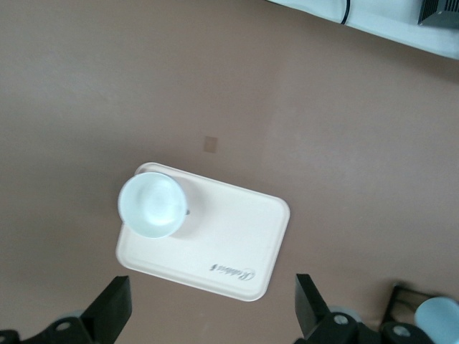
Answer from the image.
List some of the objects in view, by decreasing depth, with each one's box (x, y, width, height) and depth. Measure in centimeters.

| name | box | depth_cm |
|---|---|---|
| white plastic tray | [116, 163, 174, 138] | 55.4 |
| light blue cup | [118, 172, 69, 66] | 53.0 |
| light blue cup | [415, 297, 44, 47] | 51.4 |

